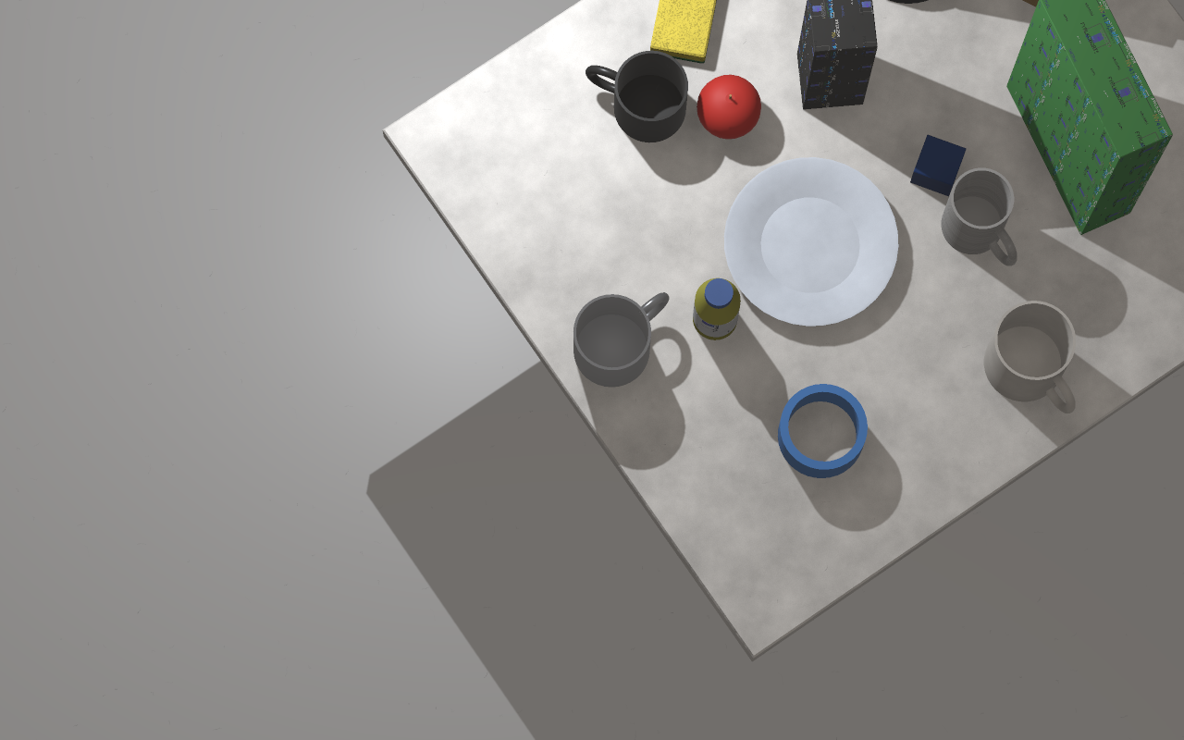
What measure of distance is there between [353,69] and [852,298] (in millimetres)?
963

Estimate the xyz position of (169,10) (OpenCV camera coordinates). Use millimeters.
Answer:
(-539, -459, 4804)

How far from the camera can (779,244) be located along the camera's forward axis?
410.9 centimetres

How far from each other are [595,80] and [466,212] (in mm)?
201

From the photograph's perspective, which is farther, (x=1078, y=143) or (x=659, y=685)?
(x=659, y=685)

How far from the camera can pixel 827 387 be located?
4.029 m

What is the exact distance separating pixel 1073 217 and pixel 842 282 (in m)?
0.264

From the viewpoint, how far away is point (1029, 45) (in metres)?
3.981

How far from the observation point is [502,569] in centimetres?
464.5

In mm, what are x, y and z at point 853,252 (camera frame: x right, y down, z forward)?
(285, -129, 4108)

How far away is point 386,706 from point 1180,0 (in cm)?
135.5

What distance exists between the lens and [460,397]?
469.3cm

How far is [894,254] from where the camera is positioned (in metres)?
4.090

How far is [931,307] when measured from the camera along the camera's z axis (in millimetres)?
4098

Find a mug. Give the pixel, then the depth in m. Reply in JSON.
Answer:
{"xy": [980, 215], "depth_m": 4.118}

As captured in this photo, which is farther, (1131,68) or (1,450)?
(1,450)

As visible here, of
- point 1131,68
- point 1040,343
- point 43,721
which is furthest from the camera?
point 43,721

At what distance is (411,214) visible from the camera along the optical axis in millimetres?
4745
